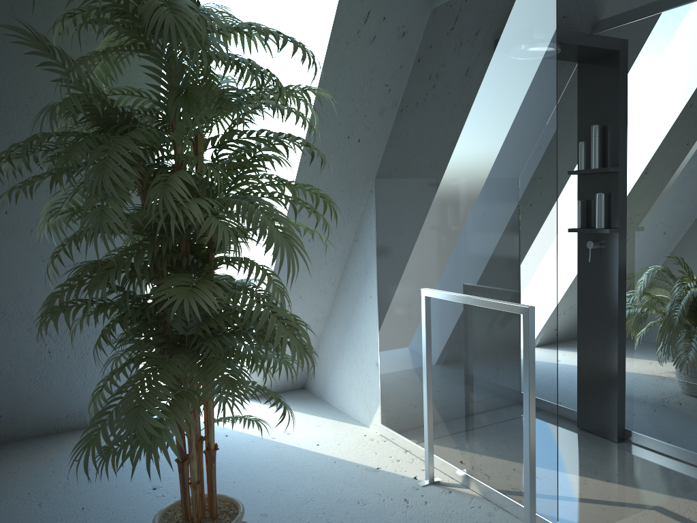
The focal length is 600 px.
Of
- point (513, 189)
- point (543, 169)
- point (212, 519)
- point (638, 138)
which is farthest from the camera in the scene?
point (638, 138)

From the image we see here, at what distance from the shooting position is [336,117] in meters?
2.78

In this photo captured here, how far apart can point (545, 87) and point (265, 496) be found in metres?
1.97

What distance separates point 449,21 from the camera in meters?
2.50

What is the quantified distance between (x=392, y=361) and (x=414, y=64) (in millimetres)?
1451

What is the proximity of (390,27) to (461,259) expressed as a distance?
3.41ft

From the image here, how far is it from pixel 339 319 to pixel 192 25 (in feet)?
7.96

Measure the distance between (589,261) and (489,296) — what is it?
94 cm

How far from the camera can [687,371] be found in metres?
2.75

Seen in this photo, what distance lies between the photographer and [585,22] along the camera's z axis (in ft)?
9.87

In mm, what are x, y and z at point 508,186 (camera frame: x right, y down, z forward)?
(598, -279, 2263)

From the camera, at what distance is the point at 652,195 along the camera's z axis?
284 centimetres

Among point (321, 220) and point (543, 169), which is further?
point (321, 220)

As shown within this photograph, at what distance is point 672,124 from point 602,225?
21.7 inches

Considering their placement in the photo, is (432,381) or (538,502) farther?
(432,381)

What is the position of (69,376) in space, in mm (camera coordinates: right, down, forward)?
(-1466, 607, 3175)

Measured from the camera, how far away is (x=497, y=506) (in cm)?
243

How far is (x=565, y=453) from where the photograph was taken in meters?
2.94

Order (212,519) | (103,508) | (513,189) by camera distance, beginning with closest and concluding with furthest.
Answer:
(212,519)
(513,189)
(103,508)

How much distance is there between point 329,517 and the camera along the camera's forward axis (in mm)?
2388

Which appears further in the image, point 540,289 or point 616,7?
point 616,7

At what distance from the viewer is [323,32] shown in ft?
8.36

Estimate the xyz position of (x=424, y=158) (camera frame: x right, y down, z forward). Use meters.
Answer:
(0.34, -0.46, 2.72)
